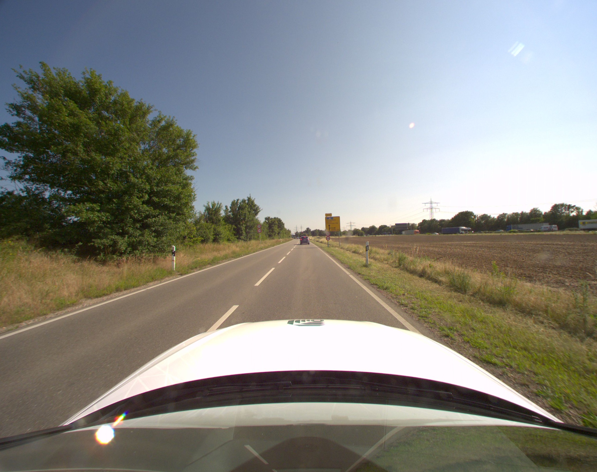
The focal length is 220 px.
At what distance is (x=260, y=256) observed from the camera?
59.0 ft

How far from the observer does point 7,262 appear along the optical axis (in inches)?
256

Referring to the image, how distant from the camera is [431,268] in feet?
27.2

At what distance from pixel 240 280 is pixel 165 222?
6.74 m

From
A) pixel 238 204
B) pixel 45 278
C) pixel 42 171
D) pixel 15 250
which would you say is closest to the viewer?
pixel 45 278

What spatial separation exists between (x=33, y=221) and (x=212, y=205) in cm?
1583

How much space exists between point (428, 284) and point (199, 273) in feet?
28.5

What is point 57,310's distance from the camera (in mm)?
5236

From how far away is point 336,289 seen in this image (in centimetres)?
628

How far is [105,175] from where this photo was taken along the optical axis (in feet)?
33.3

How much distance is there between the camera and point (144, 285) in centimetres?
789

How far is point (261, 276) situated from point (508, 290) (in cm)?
726

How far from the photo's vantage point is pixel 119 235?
10541 mm

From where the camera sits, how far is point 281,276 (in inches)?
333

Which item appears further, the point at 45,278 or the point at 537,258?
the point at 537,258

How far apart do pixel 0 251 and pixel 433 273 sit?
1383cm

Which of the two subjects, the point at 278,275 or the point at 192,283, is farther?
the point at 278,275

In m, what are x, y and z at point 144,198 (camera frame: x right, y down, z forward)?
(-7.62, -1.74, 10.77)

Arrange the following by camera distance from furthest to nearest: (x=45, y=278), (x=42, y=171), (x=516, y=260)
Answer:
1. (x=516, y=260)
2. (x=42, y=171)
3. (x=45, y=278)

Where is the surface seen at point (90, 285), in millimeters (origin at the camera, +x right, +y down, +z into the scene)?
(-6352, 1498, 6695)

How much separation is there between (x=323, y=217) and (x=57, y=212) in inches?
1004

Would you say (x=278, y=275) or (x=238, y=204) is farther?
(x=238, y=204)

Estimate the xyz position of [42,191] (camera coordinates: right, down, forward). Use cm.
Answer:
(-1173, -191, 1006)
